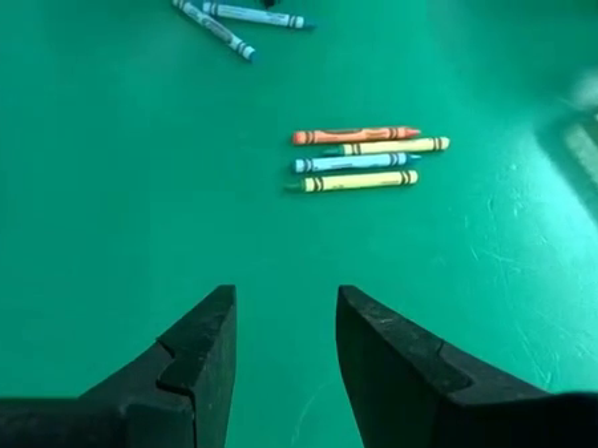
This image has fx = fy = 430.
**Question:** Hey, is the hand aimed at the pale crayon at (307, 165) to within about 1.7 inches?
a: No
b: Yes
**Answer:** b

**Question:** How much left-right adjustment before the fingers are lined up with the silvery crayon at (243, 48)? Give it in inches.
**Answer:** Left 0.7 inches

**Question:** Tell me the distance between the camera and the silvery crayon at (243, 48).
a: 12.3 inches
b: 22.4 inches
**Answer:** a

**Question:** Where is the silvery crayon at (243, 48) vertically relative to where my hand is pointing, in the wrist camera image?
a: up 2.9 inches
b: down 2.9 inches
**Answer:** a

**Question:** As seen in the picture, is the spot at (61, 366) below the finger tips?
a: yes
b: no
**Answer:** a

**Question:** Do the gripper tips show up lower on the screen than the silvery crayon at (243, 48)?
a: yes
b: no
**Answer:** a

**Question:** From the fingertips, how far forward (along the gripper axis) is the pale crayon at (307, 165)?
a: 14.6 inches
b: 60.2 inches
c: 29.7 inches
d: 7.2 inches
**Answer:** d

